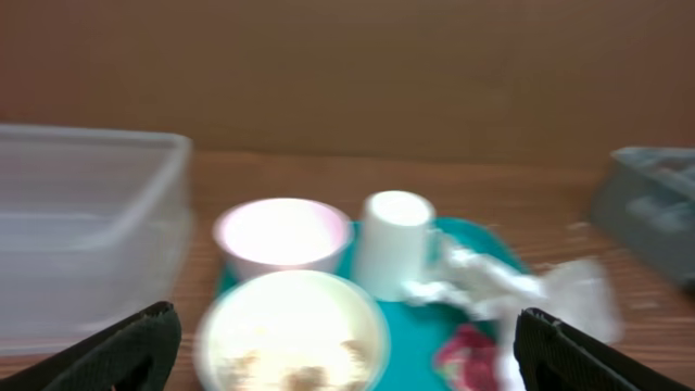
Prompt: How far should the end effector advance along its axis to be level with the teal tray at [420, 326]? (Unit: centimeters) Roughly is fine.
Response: Estimated 16 cm.

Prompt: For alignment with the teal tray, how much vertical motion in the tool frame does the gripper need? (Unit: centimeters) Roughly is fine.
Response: You need 16 cm down.

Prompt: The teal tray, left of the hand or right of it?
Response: Right, no doubt.

